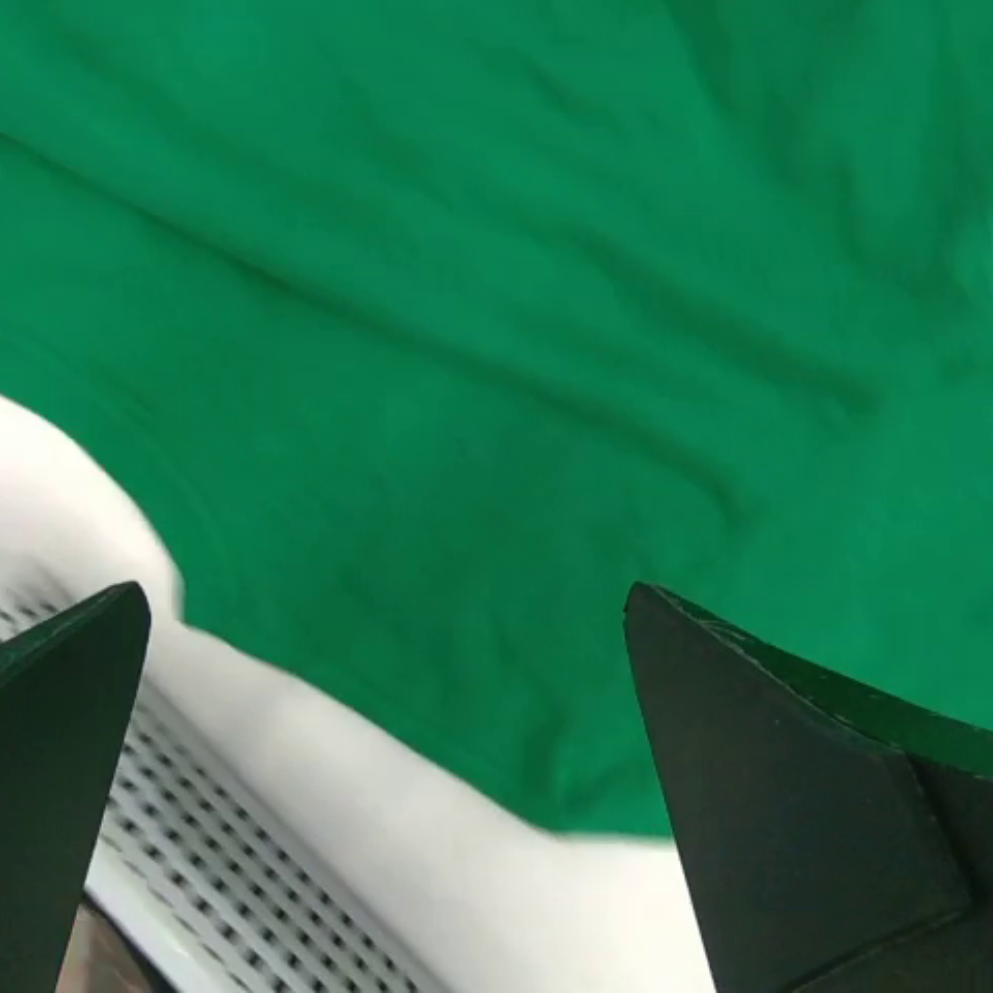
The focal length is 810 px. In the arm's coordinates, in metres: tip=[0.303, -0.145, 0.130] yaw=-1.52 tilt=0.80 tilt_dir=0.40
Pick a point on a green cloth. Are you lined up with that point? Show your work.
Green cloth: pixel (462, 319)
Going straight down, the gripper lands at: (511, 513)
Offset right in the picture ≈ -0.016 m
Offset up in the picture ≈ 0.059 m
Picture right, in the arm's axes = (cos(yaw), sin(yaw)) = (cos(-1.52), sin(-1.52)) = (0.051, -0.999)
Picture up, in the arm's axes = (-sin(yaw), cos(yaw)) = (0.999, 0.051)
Move = offset right · picture right + offset up · picture up = -0.016 · (0.051, -0.999) + 0.059 · (0.999, 0.051) = (0.058, 0.019) m
Goal = tip + move = (0.303, -0.145) + (0.058, 0.019) = (0.361, -0.126) m
Length of the move = √(0.058² + 0.019²) = 0.061 m
Lined up (within 0.02 m)? 0.061 ≥ 0.02, so no
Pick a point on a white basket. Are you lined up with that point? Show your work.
White basket: pixel (195, 859)
Going straight down, the gripper lands at: (511, 513)
Offset right in the picture ≈ -0.096 m
Offset up in the picture ≈ -0.115 m
Picture right, in the arm's axes = (cos(yaw), sin(yaw)) = (cos(-1.52), sin(-1.52)) = (0.051, -0.999)
Picture up, in the arm's axes = (-sin(yaw), cos(yaw)) = (0.999, 0.051)
Move = offset right · picture right + offset up · picture up = -0.096 · (0.051, -0.999) + (-0.115) · (0.999, 0.051) = (-0.120, 0.090) m
Goal = tip + move = (0.303, -0.145) + (-0.120, 0.090) = (0.183, -0.055) m
Length of the move = √((-0.120)² + 0.090²) = 0.150 m
Lined up (within 0.02 m)? 0.150 ≥ 0.02, so no
